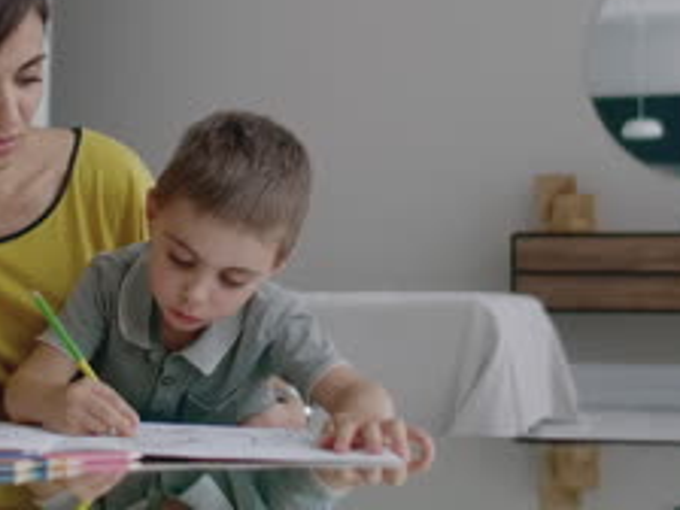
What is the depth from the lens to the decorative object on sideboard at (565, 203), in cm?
603.3
